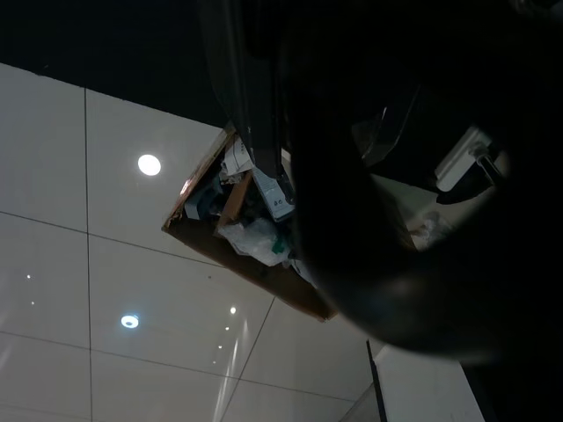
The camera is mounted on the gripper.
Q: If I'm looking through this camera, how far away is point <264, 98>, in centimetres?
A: 7.2
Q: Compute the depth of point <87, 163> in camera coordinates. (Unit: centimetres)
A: 76.3
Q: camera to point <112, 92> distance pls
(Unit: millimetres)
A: 678
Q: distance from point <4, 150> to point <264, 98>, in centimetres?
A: 89.8
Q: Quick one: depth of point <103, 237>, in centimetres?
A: 86.6
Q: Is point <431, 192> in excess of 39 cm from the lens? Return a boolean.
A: true
